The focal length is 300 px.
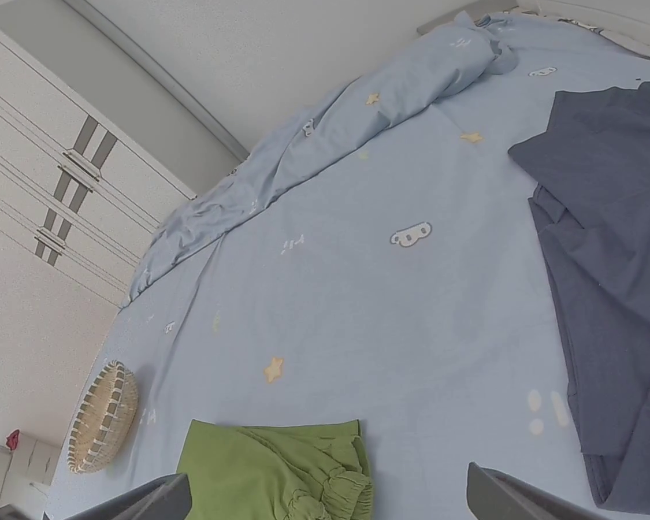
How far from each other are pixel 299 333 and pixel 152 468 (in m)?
0.343

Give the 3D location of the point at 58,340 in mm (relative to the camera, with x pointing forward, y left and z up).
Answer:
(2003, 2343, -571)

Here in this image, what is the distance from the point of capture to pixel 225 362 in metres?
0.428

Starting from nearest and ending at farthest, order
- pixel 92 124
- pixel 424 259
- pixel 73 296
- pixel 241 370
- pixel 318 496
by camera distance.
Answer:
pixel 318 496
pixel 424 259
pixel 241 370
pixel 92 124
pixel 73 296

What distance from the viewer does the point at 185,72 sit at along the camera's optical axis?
1.463 m

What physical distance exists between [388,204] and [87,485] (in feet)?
3.016

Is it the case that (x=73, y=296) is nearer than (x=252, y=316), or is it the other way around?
(x=252, y=316)

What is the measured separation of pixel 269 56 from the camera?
55.68 inches

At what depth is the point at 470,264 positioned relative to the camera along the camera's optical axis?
11.17 inches

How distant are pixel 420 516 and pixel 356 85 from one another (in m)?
0.835

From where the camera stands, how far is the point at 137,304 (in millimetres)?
1067

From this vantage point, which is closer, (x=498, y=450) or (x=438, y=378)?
(x=498, y=450)

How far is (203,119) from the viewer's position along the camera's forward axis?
1652mm

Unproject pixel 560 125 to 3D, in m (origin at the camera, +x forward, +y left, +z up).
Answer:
(0.321, -0.296, 0.188)

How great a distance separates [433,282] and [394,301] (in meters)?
0.045

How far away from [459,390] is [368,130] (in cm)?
55.7

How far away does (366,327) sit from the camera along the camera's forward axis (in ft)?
1.020

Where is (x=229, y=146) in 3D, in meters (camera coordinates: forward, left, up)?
(1.769, 0.568, 0.700)

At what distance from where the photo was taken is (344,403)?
0.261 m

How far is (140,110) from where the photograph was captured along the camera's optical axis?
130.9 cm

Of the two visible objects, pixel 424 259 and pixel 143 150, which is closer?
pixel 424 259

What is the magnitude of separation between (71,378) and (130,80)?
249.8cm

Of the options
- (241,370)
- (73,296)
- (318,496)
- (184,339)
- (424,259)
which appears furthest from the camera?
(73,296)
